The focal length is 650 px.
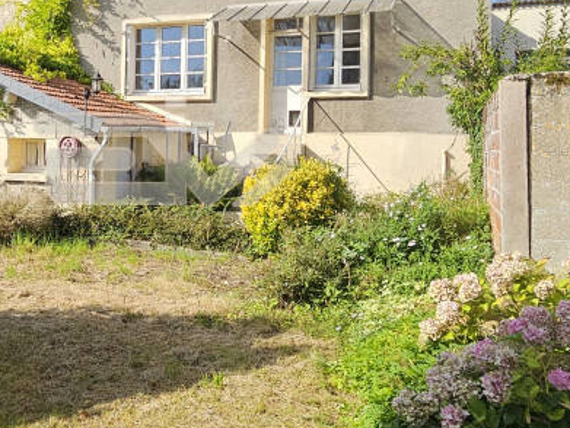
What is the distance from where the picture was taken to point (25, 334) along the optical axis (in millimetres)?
5772

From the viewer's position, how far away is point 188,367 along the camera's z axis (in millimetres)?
5270

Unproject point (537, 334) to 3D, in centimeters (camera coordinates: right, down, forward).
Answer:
(117, 56, 351)

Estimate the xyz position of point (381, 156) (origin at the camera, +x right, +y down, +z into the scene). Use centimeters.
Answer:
(181, -118, 1346)

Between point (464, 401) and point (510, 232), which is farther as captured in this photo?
point (510, 232)

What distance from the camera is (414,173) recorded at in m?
13.3

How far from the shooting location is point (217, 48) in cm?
1421

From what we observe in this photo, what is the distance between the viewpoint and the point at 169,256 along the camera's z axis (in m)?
9.40

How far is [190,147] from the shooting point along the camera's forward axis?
14403mm

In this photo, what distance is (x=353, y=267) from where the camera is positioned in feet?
24.2

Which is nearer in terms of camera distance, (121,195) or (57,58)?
(121,195)

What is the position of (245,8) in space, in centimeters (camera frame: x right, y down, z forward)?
(-85, -439, 1361)

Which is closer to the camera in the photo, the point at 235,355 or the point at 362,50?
the point at 235,355

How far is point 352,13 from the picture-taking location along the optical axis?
13.5m

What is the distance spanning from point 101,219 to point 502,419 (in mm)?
8084

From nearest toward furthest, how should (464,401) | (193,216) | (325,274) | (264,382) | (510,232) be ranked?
(464,401) < (264,382) < (510,232) < (325,274) < (193,216)

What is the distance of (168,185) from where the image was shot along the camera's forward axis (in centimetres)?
1267

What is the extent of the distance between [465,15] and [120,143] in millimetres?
7125

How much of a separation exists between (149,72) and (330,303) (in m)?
9.44

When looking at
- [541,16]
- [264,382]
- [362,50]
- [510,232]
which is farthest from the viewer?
[541,16]

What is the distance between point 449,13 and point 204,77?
16.8 feet

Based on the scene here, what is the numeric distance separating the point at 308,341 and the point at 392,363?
124 centimetres

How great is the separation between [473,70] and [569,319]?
8.28 m
